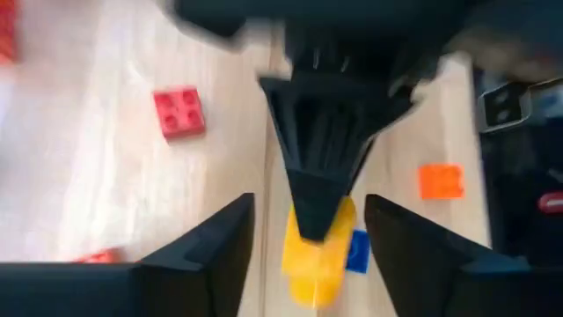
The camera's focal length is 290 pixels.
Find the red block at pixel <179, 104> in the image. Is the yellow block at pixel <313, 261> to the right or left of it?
right
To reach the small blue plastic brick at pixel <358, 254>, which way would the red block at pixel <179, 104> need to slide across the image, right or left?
right
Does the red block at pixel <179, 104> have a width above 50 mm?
nope
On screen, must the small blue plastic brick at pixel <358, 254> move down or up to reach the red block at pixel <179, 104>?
up
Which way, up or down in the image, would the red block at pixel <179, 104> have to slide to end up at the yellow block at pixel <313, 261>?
down
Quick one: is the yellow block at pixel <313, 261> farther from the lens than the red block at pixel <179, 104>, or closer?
closer
